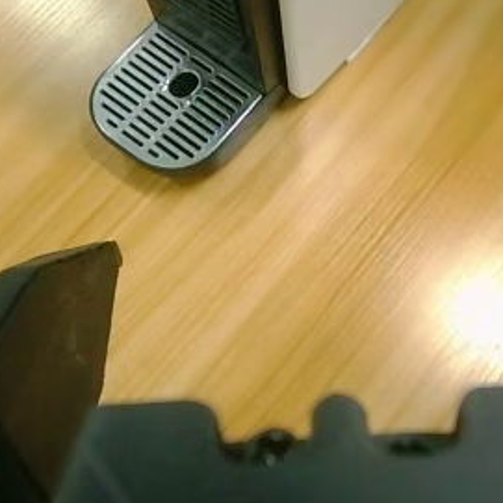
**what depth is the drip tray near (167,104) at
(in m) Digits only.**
0.315

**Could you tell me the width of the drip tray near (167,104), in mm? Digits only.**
88

